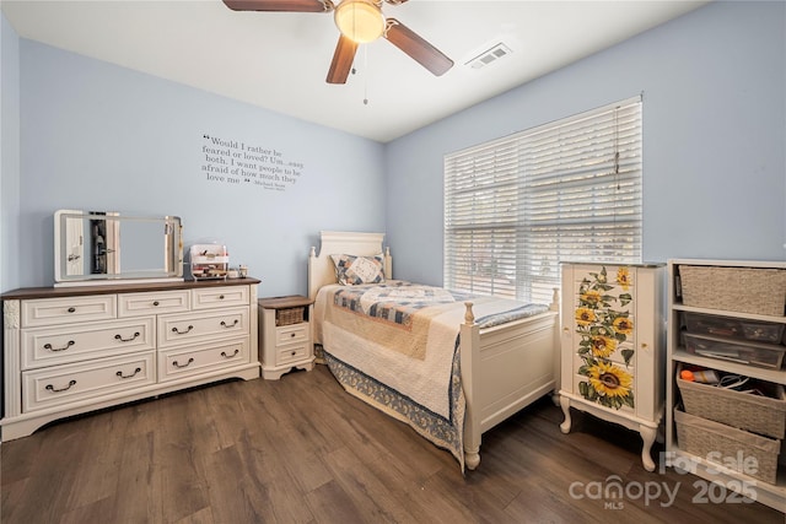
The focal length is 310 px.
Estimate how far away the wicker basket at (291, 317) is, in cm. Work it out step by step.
Edges: (275, 318), (304, 314)
Physical size ≈ 27.0 cm
Apparent size = √((304 − 275)² + (318 − 314)²) = 29 px
Depth = focal length × physical size ÷ apparent size = 310 × 27.0 ÷ 29 = 288.6 cm
